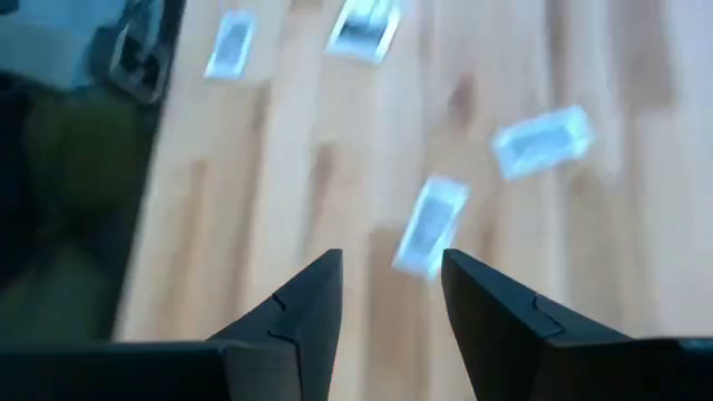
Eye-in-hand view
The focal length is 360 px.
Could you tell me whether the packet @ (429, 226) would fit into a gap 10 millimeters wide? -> no
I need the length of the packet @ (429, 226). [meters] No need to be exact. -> About 0.07 meters, I think.
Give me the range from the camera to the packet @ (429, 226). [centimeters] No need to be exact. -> Roughly 25 centimeters.
